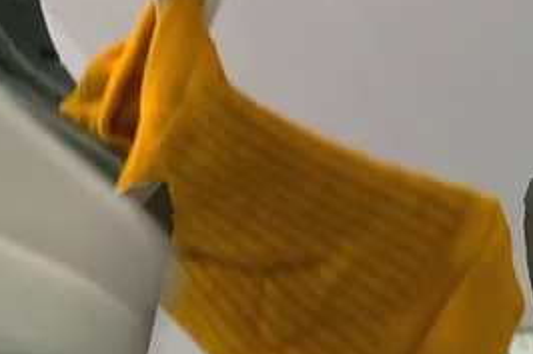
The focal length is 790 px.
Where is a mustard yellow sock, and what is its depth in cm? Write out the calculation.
Position in the image: (345, 281)
Edges: (189, 332), (393, 167)
Span in pixels = √((393 - 189)² + (332 - 167)²) = 262 px
Actual span ≈ 6.0 cm
Depth = focal length · actual span / span in pixels = 790 · 6.0 / 262 = 18.1 cm
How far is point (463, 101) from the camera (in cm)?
65.4
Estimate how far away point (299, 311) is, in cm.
18.1
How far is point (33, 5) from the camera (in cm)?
25.9
